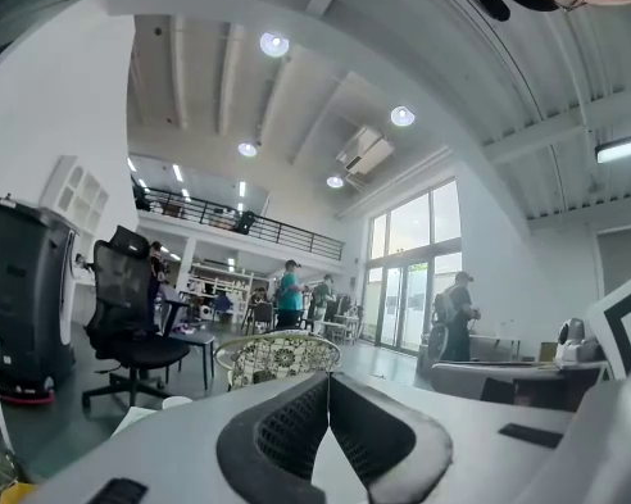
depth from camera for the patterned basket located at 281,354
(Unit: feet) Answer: Looks like 1.9 ft.
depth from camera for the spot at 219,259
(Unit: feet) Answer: Looks like 18.7 ft.
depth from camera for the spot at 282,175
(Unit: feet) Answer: Looks like 20.4 ft.
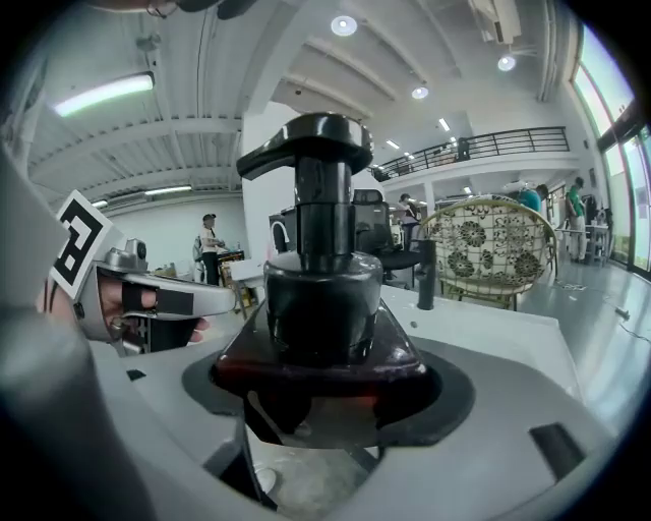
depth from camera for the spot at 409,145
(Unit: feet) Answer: Looks like 14.9 ft.
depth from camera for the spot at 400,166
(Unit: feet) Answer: Looks like 17.1 ft.
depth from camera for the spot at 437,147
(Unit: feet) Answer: Looks like 12.6 ft.
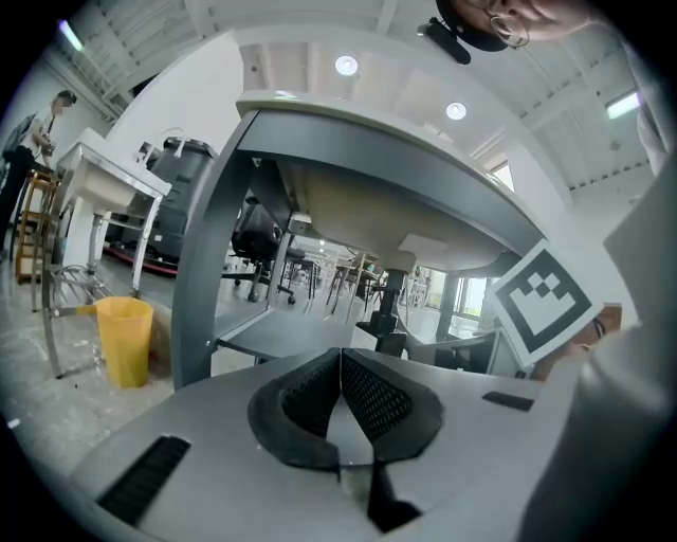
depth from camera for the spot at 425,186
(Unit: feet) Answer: Looks like 0.5 ft.
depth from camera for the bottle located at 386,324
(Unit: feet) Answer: Looks like 0.8 ft.
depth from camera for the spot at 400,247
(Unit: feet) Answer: Looks like 1.0 ft.
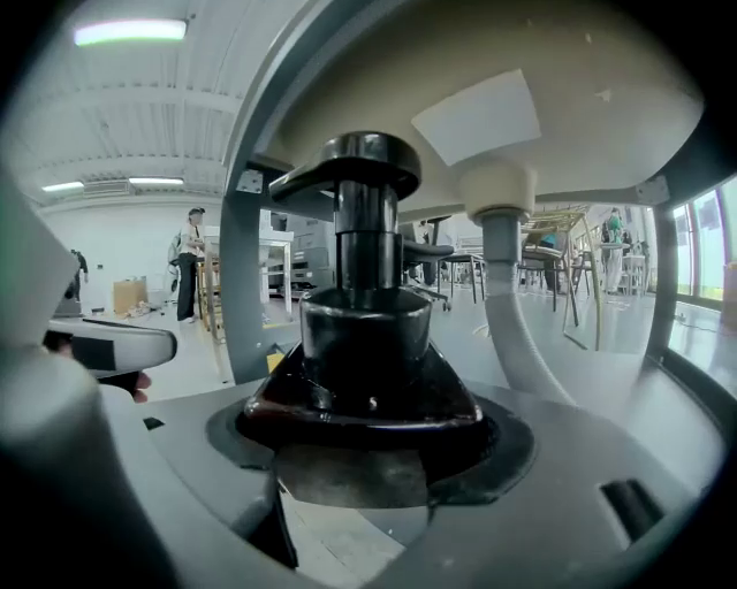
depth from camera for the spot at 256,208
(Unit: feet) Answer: Looks like 0.8 ft.
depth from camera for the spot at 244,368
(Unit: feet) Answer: Looks like 0.8 ft.
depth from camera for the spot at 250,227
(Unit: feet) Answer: Looks like 0.8 ft.
